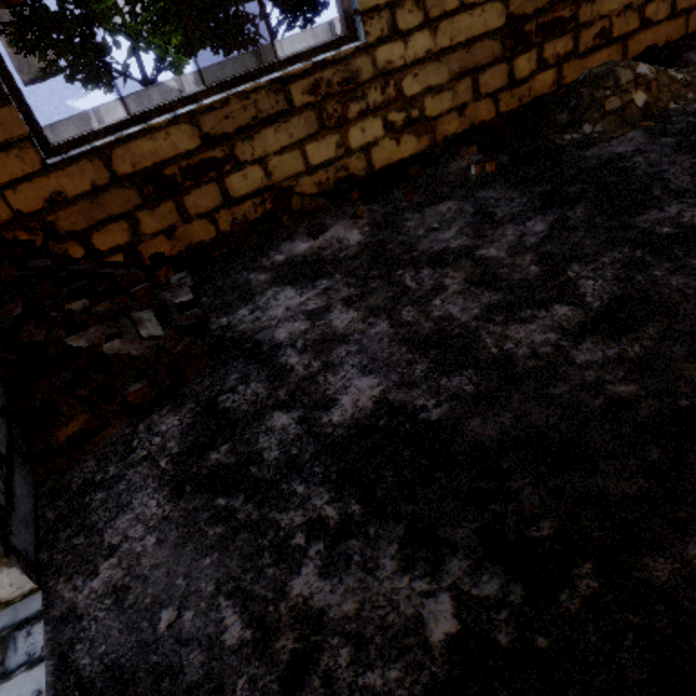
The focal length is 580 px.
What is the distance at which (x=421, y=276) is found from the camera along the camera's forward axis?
13.8 ft

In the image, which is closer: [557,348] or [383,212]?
[557,348]

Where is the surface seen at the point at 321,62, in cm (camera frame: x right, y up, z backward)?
(-23, 242, -550)

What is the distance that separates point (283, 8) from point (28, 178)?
2386cm

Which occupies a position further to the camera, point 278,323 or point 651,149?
point 651,149

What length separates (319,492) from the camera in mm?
2745

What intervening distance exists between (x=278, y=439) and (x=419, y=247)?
211 cm

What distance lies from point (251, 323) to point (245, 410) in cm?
99

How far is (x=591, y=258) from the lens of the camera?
3853 millimetres

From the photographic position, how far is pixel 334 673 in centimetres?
198

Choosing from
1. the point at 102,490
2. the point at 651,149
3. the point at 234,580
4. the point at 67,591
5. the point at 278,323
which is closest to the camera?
the point at 234,580

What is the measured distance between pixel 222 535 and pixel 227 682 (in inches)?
29.0

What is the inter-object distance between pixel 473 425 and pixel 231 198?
368cm

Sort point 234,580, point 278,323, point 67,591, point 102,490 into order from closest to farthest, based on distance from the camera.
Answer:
point 234,580 → point 67,591 → point 102,490 → point 278,323

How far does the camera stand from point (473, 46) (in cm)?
604

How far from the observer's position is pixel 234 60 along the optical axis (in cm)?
2158

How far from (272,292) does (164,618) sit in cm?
271

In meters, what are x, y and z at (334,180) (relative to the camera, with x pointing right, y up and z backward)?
(-0.13, 1.58, -5.99)

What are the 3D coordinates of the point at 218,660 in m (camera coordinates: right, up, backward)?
(-0.51, -1.24, -2.13)

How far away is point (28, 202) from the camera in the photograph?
495cm

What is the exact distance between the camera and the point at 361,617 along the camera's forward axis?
7.03ft

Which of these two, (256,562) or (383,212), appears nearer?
(256,562)

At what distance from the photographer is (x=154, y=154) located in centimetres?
522
